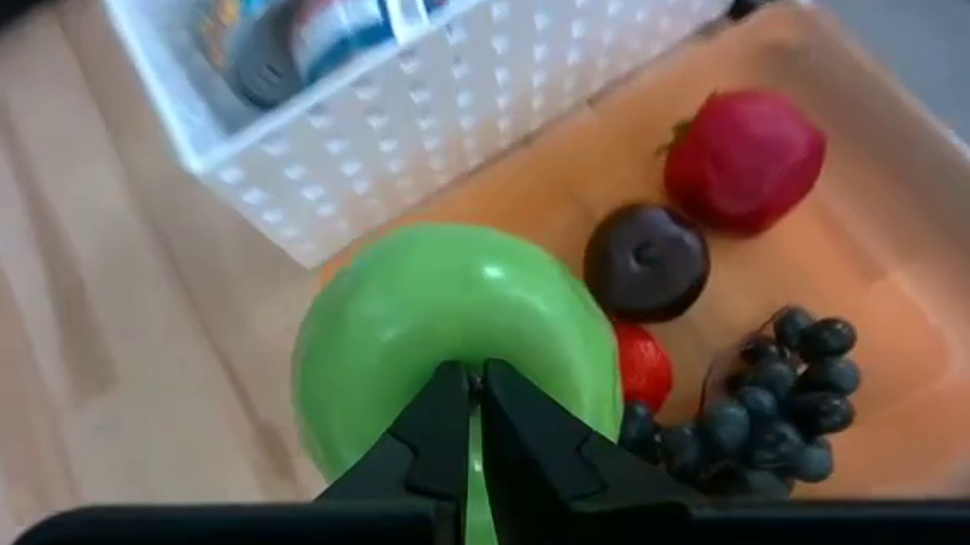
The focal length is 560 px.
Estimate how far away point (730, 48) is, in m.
0.29
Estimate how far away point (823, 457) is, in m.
0.21
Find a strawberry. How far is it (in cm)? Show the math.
Position in the image: (747, 152)
Endpoints: (692, 119), (797, 204)
Size in pixels = √((797 − 692)² + (204 − 119)²) = 135 px
True size ≈ 5.9 cm
Distance = focal length × true size / size in pixels = 560 × 5.9 / 135 = 24.5 cm
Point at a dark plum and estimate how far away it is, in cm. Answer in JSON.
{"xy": [646, 262], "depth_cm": 24.0}
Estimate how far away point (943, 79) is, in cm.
28.5
